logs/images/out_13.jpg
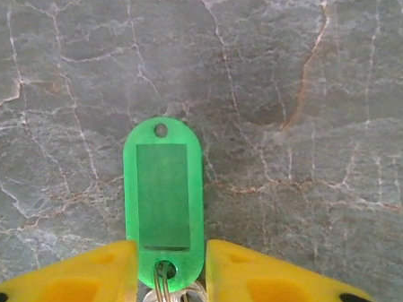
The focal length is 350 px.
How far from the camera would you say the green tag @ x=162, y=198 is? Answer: 0.099 meters
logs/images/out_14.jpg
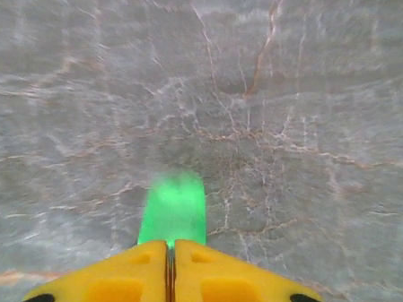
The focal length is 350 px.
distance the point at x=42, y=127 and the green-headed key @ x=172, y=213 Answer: 0.069 meters
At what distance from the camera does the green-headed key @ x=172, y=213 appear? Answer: 0.140 meters
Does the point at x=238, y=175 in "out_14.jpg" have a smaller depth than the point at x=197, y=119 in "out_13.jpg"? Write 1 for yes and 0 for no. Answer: 0
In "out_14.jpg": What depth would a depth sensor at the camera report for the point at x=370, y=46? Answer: 0.137 meters
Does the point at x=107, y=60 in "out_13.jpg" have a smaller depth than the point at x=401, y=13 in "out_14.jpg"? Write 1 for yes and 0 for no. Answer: 1
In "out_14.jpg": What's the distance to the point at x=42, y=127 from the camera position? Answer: 0.150 meters
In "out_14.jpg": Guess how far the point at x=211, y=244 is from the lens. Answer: 0.153 meters
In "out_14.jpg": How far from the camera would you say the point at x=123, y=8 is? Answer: 0.140 meters
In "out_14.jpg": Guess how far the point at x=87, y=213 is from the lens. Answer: 0.154 meters
